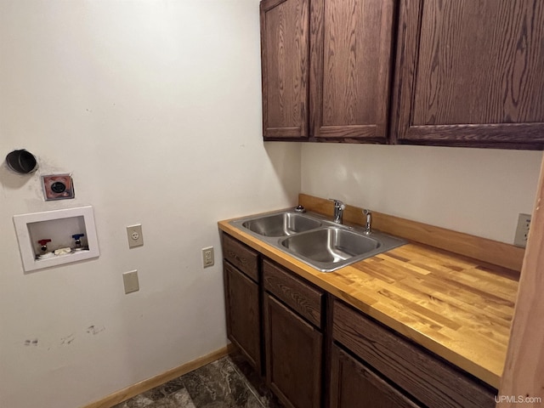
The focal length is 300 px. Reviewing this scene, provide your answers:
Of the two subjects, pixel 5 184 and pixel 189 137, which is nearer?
pixel 5 184

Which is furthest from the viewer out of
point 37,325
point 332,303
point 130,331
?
point 130,331

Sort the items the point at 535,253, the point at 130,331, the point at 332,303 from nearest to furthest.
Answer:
the point at 535,253 → the point at 332,303 → the point at 130,331

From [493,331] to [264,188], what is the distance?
1.40m

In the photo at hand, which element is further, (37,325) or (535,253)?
(37,325)

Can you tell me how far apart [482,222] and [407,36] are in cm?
79

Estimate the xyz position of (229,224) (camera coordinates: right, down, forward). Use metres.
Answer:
(-0.25, 0.12, 1.78)

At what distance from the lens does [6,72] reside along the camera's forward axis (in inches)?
47.2

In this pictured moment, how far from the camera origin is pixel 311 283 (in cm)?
119

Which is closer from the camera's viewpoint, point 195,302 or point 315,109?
point 315,109

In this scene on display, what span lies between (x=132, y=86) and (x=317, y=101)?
0.89 meters

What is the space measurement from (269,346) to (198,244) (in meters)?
0.69

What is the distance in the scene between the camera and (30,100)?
49.4 inches

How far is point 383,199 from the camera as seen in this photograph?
1616 mm

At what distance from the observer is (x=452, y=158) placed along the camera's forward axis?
4.28 feet

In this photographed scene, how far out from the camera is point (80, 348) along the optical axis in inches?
60.7

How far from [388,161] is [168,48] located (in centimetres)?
125

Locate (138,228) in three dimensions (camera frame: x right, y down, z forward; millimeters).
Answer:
(-701, 127, 1592)

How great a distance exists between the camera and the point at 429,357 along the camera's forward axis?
812mm

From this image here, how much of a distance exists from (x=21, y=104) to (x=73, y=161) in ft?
0.92

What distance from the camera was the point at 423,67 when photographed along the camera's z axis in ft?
3.36

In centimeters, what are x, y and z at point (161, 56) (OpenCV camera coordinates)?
(-54, -73, 150)

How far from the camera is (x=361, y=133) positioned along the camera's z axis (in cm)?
126
